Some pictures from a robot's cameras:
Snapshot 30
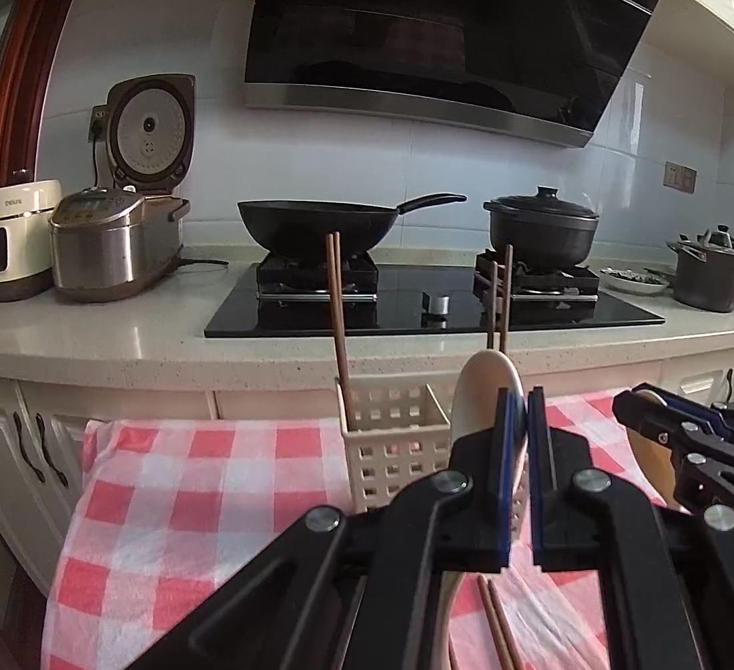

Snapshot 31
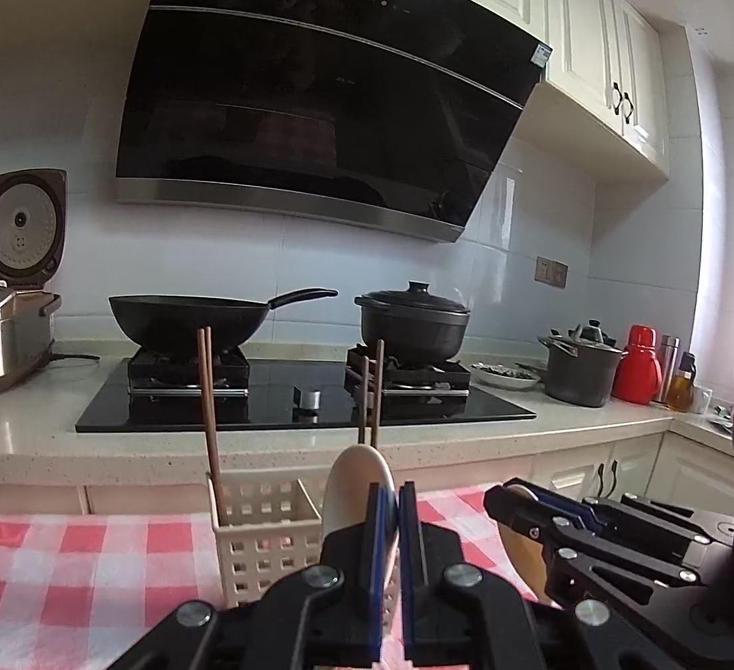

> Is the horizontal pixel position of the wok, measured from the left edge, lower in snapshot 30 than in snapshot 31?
No.
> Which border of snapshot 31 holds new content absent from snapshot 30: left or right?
Right.
